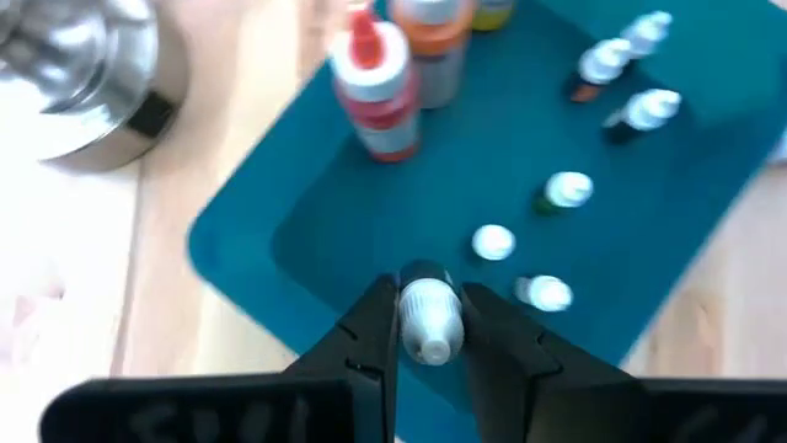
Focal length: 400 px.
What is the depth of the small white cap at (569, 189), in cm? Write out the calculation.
Real size ~ 1.7 cm
Edge pixels: (569, 172), (569, 207)
Size in the image = 207 - 172 = 35 px
Depth = focal length * real size / size in the image = 400 * 1.7 / 35 = 19.4 cm
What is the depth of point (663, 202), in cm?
23.4
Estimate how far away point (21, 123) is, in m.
0.21
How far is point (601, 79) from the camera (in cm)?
21.2
